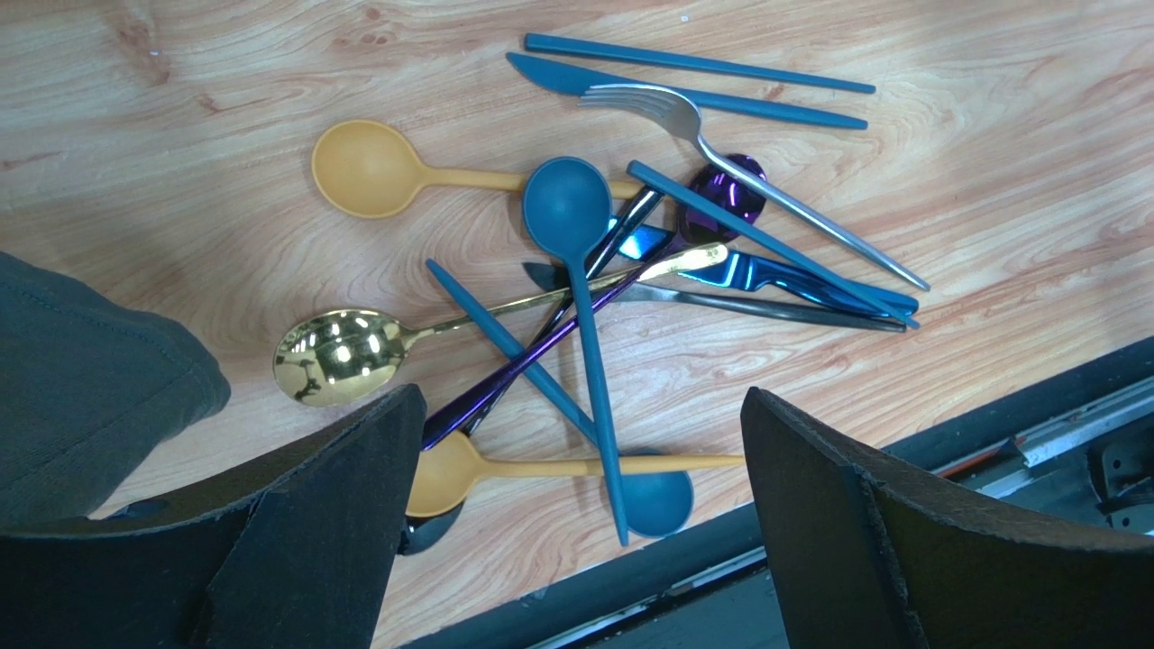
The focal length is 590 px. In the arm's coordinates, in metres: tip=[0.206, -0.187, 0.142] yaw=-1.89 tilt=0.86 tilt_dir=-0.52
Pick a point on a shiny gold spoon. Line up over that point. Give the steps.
Shiny gold spoon: at (343, 352)
Spot straight below the gripper: (522, 362)
Offset right in the image ≈ -0.075 m
Offset up in the image ≈ 0.006 m
Image right, in the arm's axes = (cos(yaw), sin(yaw)) = (cos(-1.89), sin(-1.89)) = (-0.314, -0.949)
Image up, in the arm's axes = (-sin(yaw), cos(yaw)) = (0.949, -0.314)
Move = offset right · image right + offset up · image up = -0.075 · (-0.314, -0.949) + 0.006 · (0.949, -0.314) = (0.029, 0.069) m
Goal = tip + move = (0.206, -0.187) + (0.029, 0.069) = (0.235, -0.118) m
Distance to move = √(0.029² + 0.069²) = 0.075 m
Already lined up (within 0.02 m)? 0.075 ≥ 0.02, so no
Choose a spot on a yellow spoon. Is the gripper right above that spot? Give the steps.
Yellow spoon: at (370, 172)
Spot straight below the gripper: (522, 362)
Offset right in the image ≈ -0.065 m
Offset up in the image ≈ 0.082 m
Image right, in the arm's axes = (cos(yaw), sin(yaw)) = (cos(-1.89), sin(-1.89)) = (-0.314, -0.949)
Image up, in the arm's axes = (-sin(yaw), cos(yaw)) = (0.949, -0.314)
Move = offset right · image right + offset up · image up = -0.065 · (-0.314, -0.949) + 0.082 · (0.949, -0.314) = (0.098, 0.036) m
Goal = tip + move = (0.206, -0.187) + (0.098, 0.036) = (0.304, -0.151) m
Distance to move = √(0.098² + 0.036²) = 0.104 m
Lined up (within 0.02 m)? 0.104 ≥ 0.02, so no
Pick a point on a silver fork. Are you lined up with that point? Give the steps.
Silver fork: at (646, 100)
Spot straight below the gripper: (522, 362)
Offset right in the image ≈ 0.057 m
Offset up in the image ≈ 0.122 m
Image right, in the arm's axes = (cos(yaw), sin(yaw)) = (cos(-1.89), sin(-1.89)) = (-0.314, -0.949)
Image up, in the arm's axes = (-sin(yaw), cos(yaw)) = (0.949, -0.314)
Move = offset right · image right + offset up · image up = 0.057 · (-0.314, -0.949) + 0.122 · (0.949, -0.314) = (0.098, -0.092) m
Goal = tip + move = (0.206, -0.187) + (0.098, -0.092) = (0.304, -0.279) m
Distance to move = √(0.098² + (-0.092)²) = 0.134 m
Lined up (within 0.02 m)? 0.134 ≥ 0.02, so no
